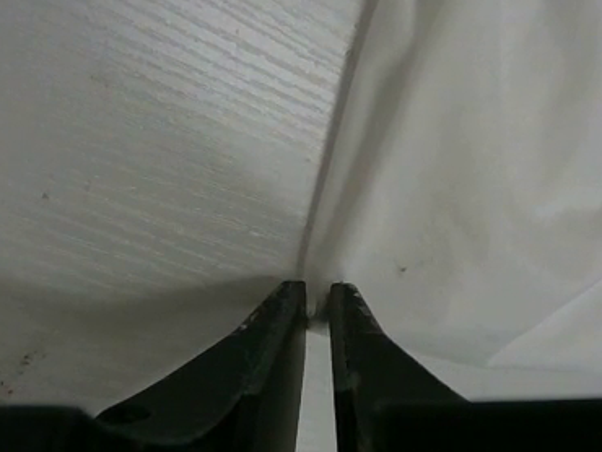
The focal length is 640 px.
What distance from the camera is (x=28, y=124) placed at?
12.1cm

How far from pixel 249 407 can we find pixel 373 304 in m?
0.087

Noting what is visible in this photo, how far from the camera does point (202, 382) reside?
0.087m

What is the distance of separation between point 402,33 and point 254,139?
46mm

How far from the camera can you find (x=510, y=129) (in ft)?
0.563

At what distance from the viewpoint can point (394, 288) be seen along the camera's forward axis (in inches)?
6.50

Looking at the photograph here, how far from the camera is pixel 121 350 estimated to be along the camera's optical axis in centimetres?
13.8

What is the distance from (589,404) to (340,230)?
0.122 meters

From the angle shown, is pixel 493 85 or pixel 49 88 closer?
pixel 49 88

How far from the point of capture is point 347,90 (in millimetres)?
151

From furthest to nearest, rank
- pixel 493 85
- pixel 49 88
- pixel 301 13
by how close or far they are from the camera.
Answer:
1. pixel 493 85
2. pixel 301 13
3. pixel 49 88

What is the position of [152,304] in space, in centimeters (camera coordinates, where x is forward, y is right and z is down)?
(14.0, -3.2, 1.7)

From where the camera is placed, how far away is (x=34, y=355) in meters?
0.130

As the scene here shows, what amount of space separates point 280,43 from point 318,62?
0.034 feet

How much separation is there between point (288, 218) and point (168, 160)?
0.105ft

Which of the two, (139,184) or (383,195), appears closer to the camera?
(139,184)

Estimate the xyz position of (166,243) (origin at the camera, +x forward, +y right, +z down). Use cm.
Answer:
(13.8, -2.9, 0.4)

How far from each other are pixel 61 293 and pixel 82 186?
0.073ft

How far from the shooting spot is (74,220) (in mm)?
129

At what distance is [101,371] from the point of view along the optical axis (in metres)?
0.137

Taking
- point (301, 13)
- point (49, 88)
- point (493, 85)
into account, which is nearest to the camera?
point (49, 88)

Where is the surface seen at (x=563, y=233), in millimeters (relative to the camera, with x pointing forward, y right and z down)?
(187, 79, 2)

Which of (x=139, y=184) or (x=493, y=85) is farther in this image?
(x=493, y=85)
